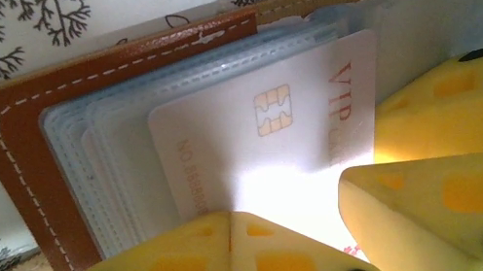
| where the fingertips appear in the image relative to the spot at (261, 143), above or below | Below |
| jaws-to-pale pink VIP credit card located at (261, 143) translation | Right 0.7 centimetres, up 2.3 centimetres, forward 0.4 centimetres |
